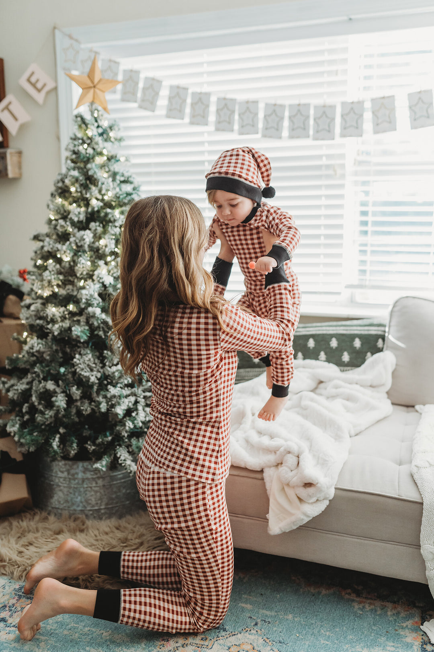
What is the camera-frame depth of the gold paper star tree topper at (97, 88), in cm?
251.2
